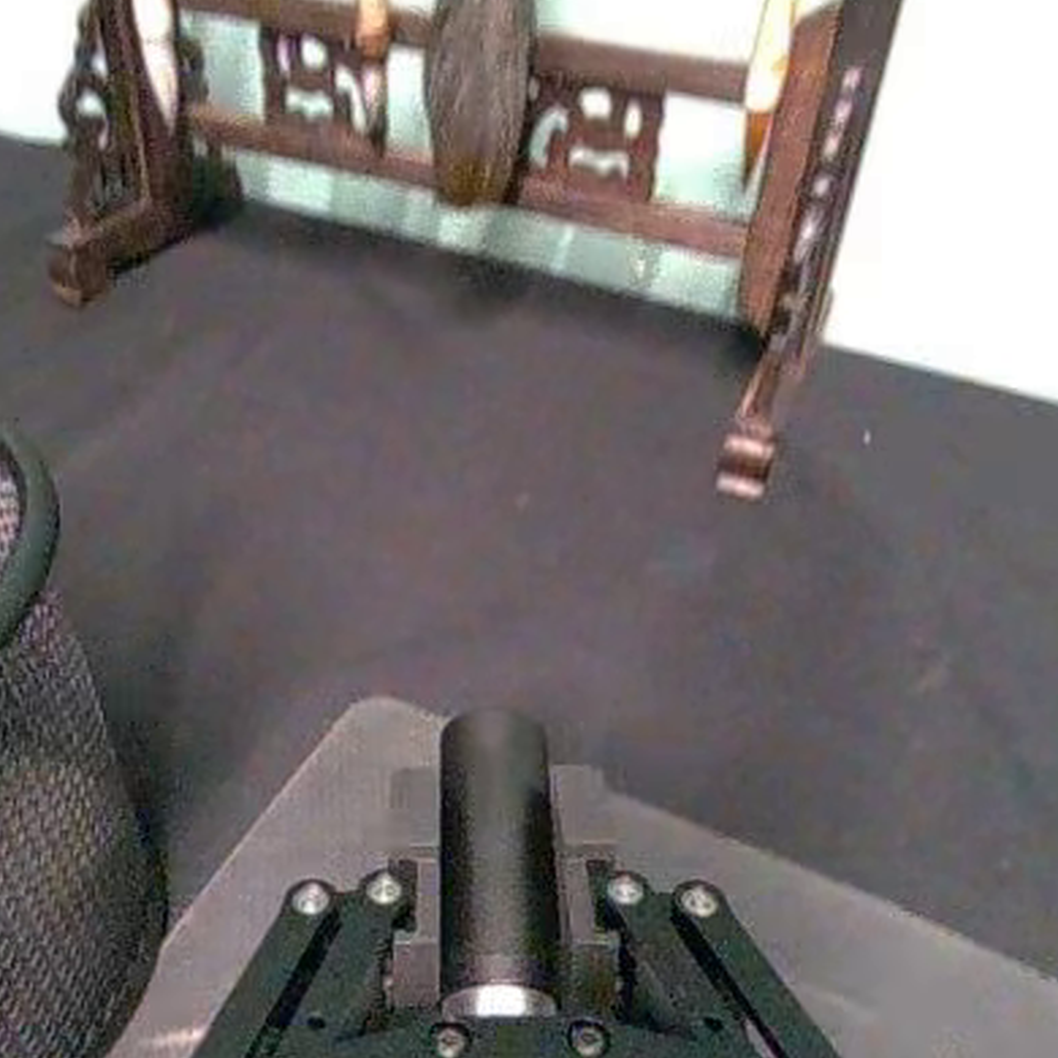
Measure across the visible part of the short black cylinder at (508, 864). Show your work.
Actual span ≈ 1.5 cm
Edge pixels: (440, 864), (554, 864)
Span in the image = 554 − 440 = 114 px
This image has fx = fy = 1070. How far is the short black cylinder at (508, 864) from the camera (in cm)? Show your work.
Depth = focal length × actual span ÷ span in the image = 1070 × 1.5 ÷ 114 = 14.1 cm
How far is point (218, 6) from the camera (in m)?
0.354
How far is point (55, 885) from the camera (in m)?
0.163
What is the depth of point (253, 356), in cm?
36.5
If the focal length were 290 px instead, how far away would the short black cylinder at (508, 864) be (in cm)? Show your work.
Depth = focal length × actual span ÷ span in the image = 290 × 1.5 ÷ 114 = 3.8 cm
